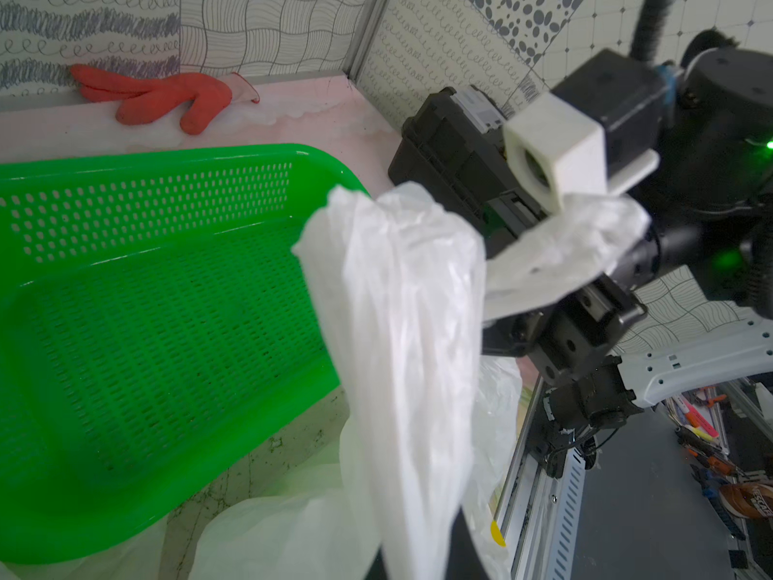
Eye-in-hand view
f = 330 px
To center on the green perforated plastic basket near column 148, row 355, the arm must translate left.
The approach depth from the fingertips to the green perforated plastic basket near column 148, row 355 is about one hundred eighty-three millimetres.
